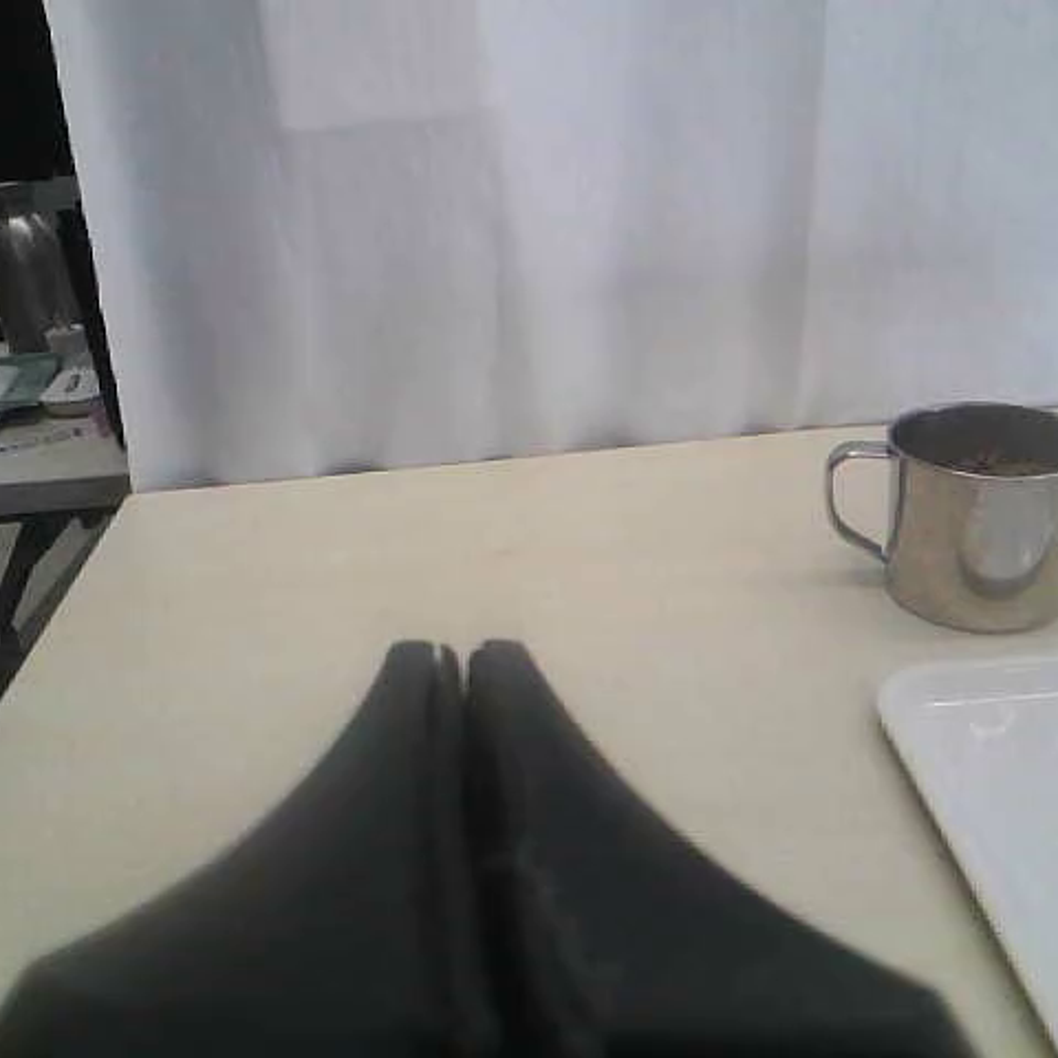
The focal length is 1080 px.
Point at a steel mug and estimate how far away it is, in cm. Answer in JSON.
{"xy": [957, 563], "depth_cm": 47.5}
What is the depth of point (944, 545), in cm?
47.6
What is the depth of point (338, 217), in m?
0.626
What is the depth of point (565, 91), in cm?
59.8
